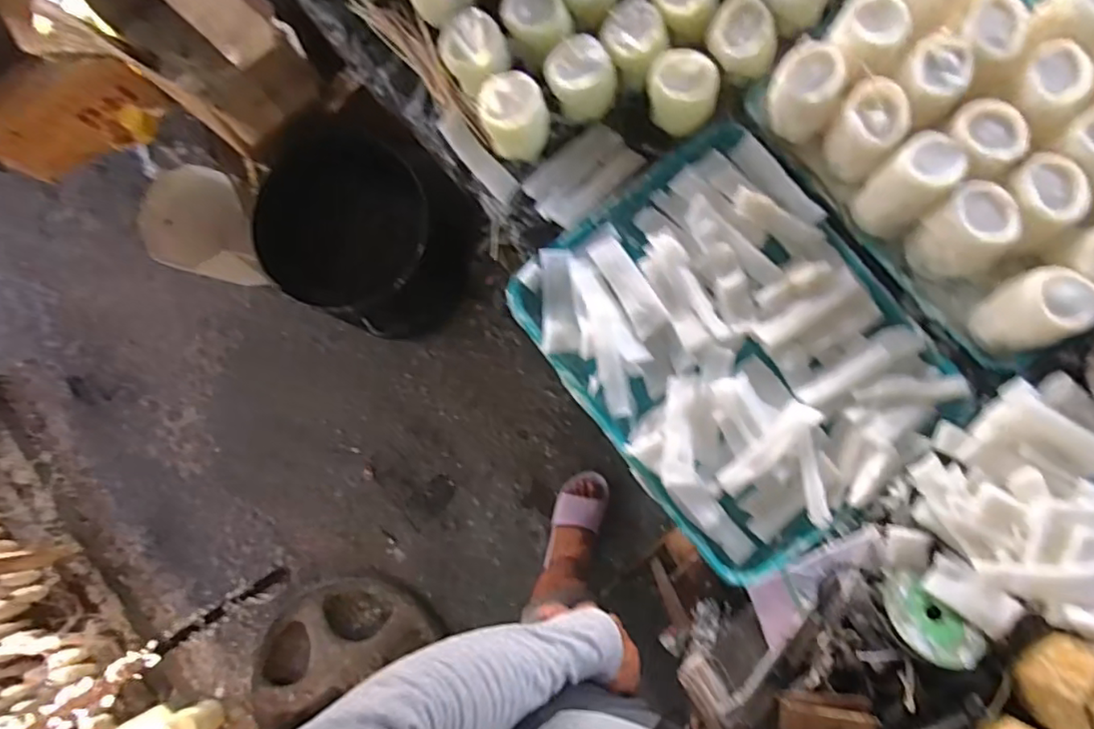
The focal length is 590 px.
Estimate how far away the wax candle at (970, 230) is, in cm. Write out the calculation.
Opposite edges: (915, 273), (1009, 192)
True size ≈ 12.9 cm
Apparent size = sqrt((1009 - 915)^2 + (273 - 192)^2) = 124 px
Distance = focal length * true size / apparent size = 590 * 12.9 / 124 = 61.4 cm
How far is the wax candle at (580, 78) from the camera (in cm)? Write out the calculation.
Opposite edges: (562, 40), (603, 117)
True size ≈ 9.9 cm
Apparent size = sqrt((603 - 562)^2 + (117 - 40)^2) = 87 px
Distance = focal length * true size / apparent size = 590 * 9.9 / 87 = 67.1 cm
